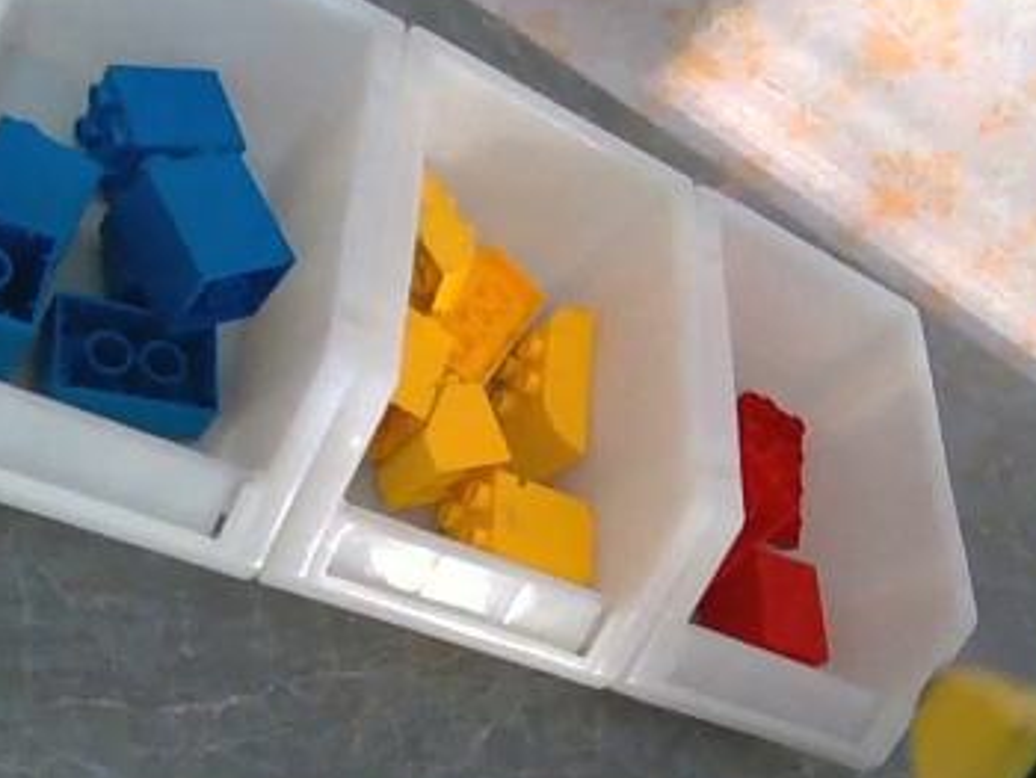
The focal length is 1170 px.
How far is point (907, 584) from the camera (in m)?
0.418
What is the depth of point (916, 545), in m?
0.422
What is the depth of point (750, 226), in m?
0.430
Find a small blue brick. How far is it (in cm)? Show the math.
Position in the image: (199, 249)
Endpoints: (177, 159), (210, 325)
Size in the image = sqrt((210 - 177)^2 + (325 - 159)^2) = 169 px
Real size ≈ 4.8 cm
Depth = focal length * real size / size in the image = 1170 * 4.8 / 169 = 33.2 cm
